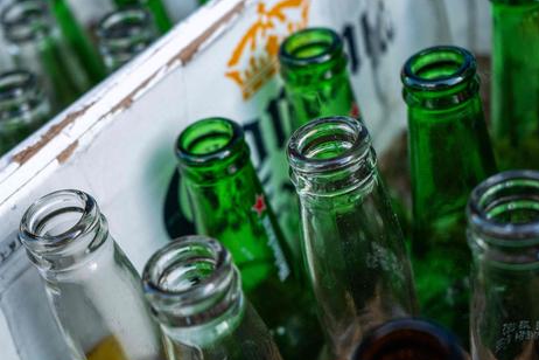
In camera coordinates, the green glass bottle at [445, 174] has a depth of 0.437 m.
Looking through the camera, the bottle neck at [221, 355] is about 0.368 m away.
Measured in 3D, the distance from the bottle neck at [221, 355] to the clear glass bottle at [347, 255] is 0.057 m.
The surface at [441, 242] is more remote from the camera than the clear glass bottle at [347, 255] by 0.062 m.
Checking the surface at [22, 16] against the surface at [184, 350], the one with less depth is the surface at [184, 350].
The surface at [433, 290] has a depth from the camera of 0.482 m.
